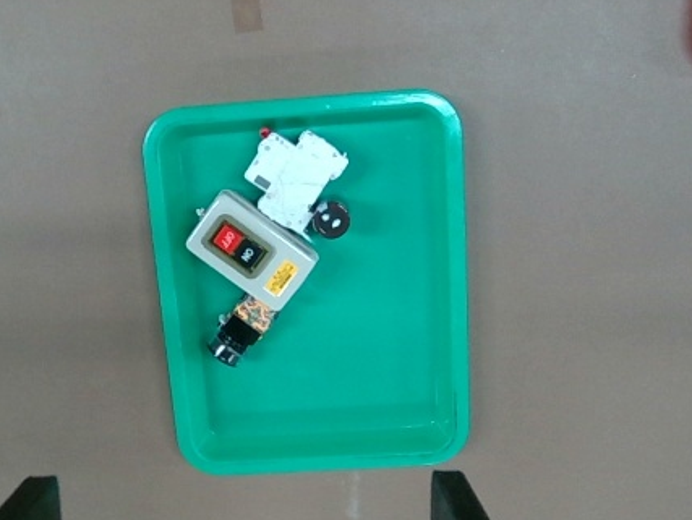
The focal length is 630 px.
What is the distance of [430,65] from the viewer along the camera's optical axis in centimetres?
53.0

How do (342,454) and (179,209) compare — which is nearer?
(179,209)

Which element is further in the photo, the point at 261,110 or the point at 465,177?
the point at 465,177

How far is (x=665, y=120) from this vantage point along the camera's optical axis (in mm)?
551

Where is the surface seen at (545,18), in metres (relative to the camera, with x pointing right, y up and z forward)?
(0.163, 0.199, 0.527)

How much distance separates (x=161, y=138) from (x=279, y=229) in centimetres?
12.3

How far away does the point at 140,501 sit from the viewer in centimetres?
60.4

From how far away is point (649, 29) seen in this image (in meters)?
0.53

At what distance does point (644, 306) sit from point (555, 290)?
82 mm

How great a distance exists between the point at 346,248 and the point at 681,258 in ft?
0.97

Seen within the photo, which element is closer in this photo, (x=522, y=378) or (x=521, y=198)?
(x=521, y=198)

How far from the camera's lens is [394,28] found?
0.52 meters

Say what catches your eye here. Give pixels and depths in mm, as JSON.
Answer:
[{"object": "green tray", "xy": [414, 389], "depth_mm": 591}]

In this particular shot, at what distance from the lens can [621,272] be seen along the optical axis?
1.898ft

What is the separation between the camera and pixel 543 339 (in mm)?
588

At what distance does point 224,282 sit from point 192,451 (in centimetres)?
15.7

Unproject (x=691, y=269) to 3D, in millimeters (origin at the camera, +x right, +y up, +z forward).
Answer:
(303, -8, 581)

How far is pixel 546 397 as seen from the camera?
601mm
